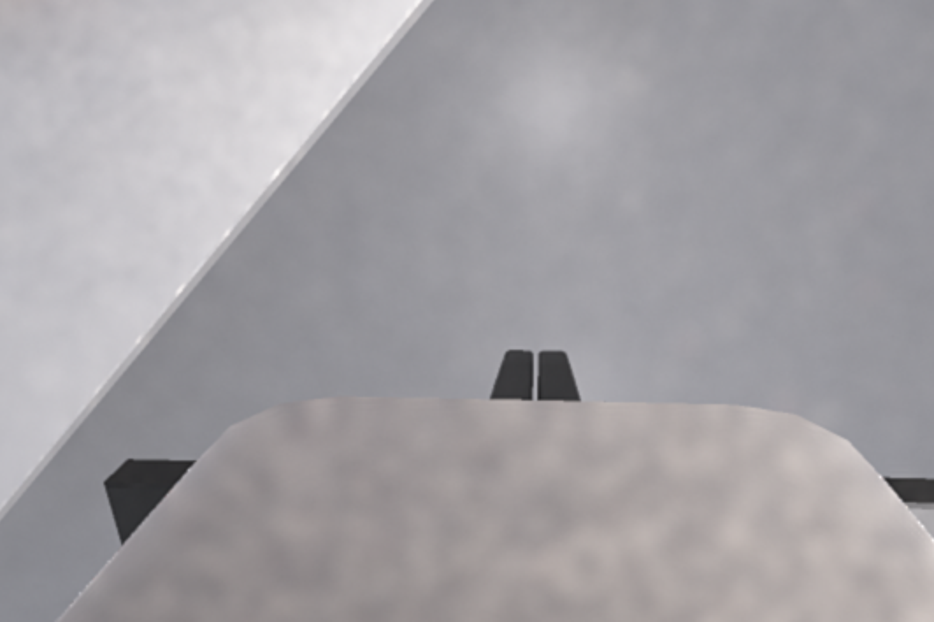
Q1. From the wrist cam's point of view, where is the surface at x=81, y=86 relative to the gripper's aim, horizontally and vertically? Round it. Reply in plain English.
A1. Before approaching the surface at x=81, y=86, the arm must first move 28 cm left and 5 cm up.

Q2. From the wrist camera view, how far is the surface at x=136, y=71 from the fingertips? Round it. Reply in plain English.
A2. From the end effector fingertips to the surface at x=136, y=71 it is 37 cm.

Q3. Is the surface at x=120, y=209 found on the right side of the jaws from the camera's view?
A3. no

